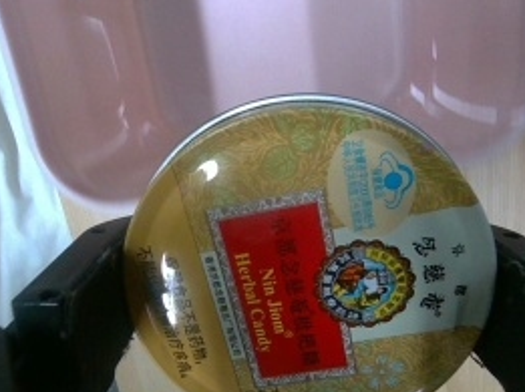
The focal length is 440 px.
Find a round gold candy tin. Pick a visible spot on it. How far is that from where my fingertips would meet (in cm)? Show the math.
Where the fingertips would meet: at (287, 250), depth: about 11.2 cm
Round gold candy tin: at (310, 260), depth: about 7.7 cm
Forward = object depth - fingertip depth = 7.7 - 11.2 = -3.5 cm
Right of the fingertips: about 0.1 cm
Down from the fingertips: about 0.0 cm
Distance = sqrt(forward^2 + right^2 + down^2) = sqrt((-3.5)^2 + 0.1^2 + 0.0^2) = 3.5 cm
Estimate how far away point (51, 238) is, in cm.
30.0
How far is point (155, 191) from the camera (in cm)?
7.7
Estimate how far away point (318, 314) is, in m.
0.081
